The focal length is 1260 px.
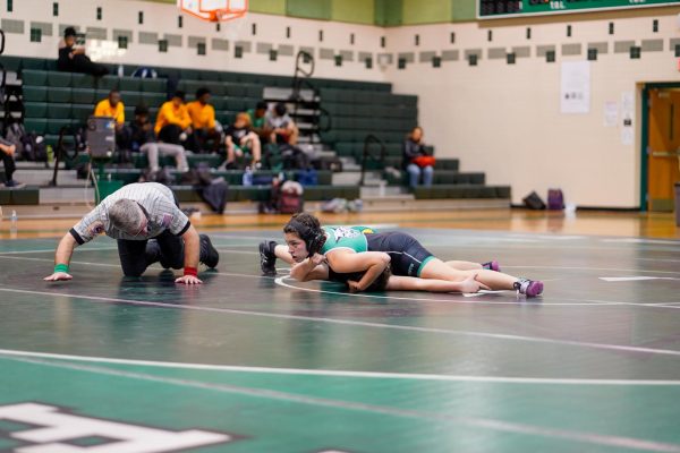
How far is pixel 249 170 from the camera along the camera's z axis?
2477 centimetres

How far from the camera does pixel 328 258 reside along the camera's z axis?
9.41 metres

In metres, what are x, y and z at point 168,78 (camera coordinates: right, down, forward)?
(-3.50, -3.01, 25.61)

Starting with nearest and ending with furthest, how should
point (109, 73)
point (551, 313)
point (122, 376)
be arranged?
1. point (122, 376)
2. point (551, 313)
3. point (109, 73)

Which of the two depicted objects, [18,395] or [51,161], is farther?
[51,161]

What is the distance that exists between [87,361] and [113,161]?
56.1ft

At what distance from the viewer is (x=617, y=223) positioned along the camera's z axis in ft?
74.1

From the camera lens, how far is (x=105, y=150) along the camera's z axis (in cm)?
2108

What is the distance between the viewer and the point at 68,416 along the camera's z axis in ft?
16.6

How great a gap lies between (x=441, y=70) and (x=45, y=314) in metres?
23.0

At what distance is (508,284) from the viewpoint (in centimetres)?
966

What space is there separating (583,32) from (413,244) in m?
19.3

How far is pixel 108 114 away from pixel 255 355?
16881 mm

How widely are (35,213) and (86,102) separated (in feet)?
12.2

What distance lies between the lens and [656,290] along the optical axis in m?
10.3

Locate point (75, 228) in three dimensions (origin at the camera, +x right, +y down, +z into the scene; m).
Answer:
(-2.10, 0.01, 9.95)

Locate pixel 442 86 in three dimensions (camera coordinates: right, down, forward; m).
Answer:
(2.50, -3.40, 30.56)

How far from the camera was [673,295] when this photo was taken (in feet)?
32.8

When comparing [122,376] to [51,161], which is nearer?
[122,376]

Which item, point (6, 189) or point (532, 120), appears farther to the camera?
point (532, 120)

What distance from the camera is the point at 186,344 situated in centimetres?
704

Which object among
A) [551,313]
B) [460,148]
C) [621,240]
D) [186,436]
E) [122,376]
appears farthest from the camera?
[460,148]

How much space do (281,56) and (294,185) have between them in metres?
5.87
